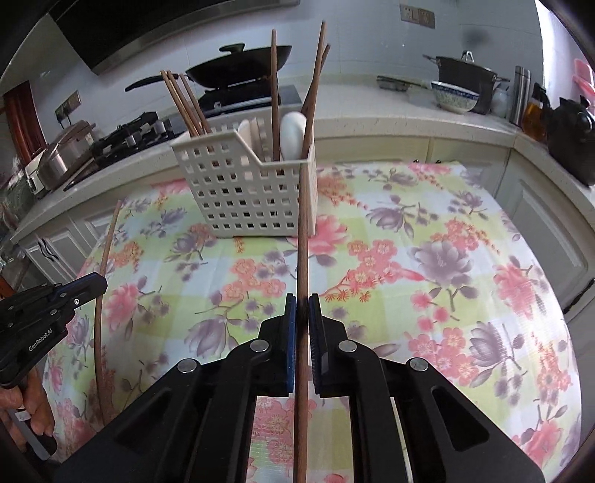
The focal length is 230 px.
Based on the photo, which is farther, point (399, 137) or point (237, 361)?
point (399, 137)

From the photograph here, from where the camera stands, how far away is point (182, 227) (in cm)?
34.0

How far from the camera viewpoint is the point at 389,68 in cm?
70.7

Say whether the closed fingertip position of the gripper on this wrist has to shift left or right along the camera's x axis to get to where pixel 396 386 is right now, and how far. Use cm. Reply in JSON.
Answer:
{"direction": "right", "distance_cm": 3.3}

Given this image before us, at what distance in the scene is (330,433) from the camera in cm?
13.7

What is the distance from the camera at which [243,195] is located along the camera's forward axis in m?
0.247

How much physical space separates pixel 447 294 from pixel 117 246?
1.710 ft

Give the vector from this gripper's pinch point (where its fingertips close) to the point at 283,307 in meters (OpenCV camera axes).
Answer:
(-0.017, 0.026, 0.098)

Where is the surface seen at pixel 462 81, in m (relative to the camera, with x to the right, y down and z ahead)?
(0.457, -0.459, 0.392)

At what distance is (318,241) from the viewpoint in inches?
11.17

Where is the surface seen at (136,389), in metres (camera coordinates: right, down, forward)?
(-0.176, 0.155, 0.164)

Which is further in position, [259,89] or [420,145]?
[259,89]

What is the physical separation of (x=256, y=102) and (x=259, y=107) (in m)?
0.043

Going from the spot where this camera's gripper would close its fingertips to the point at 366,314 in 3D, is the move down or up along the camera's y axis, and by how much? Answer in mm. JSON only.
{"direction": "down", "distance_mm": 30}

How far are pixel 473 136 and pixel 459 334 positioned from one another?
446mm

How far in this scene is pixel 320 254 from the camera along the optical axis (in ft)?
0.883

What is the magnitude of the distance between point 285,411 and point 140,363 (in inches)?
6.63

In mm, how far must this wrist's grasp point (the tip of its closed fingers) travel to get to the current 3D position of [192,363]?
74

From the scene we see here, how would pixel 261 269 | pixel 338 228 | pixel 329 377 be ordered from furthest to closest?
pixel 338 228
pixel 261 269
pixel 329 377

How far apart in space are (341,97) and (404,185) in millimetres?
310

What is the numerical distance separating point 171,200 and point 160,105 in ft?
2.430

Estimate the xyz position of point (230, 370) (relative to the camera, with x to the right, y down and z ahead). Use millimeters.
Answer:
(-23, 41, 65)

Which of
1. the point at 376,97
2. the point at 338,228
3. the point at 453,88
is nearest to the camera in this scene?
the point at 338,228

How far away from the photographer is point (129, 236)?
0.349 m

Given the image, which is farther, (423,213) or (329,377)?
(423,213)

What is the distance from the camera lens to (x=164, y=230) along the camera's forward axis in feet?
1.122

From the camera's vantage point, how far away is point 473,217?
0.281 meters
